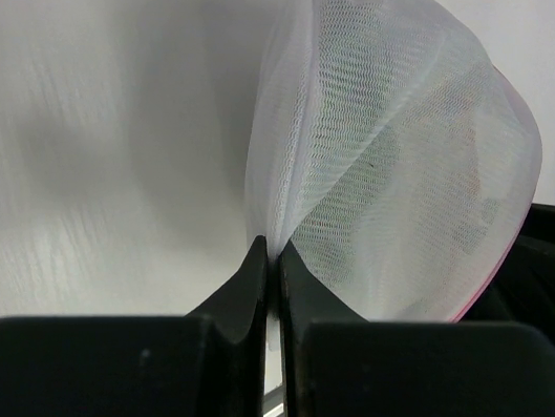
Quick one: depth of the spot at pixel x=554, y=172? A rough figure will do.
The estimated depth of the spot at pixel x=554, y=172 from the camera is 53 cm.
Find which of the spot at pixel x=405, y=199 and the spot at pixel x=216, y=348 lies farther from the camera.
Of the pair the spot at pixel x=405, y=199 and the spot at pixel x=216, y=348, the one farther out is the spot at pixel x=405, y=199.
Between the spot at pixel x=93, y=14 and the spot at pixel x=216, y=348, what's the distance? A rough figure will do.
Measured in 3D, the distance from the spot at pixel x=93, y=14 to the spot at pixel x=216, y=348 is 20 cm.
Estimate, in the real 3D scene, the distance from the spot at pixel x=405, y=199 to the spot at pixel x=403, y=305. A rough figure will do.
A string stretched from the spot at pixel x=405, y=199 to the spot at pixel x=403, y=305 would measure 5 cm.
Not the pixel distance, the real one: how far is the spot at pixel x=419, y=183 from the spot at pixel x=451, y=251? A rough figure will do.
Measured in 3D, the distance from the spot at pixel x=419, y=183 to the spot at pixel x=451, y=251 is 3 cm.
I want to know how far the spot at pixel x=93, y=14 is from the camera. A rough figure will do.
The camera sees the spot at pixel x=93, y=14 at a depth of 19 cm.
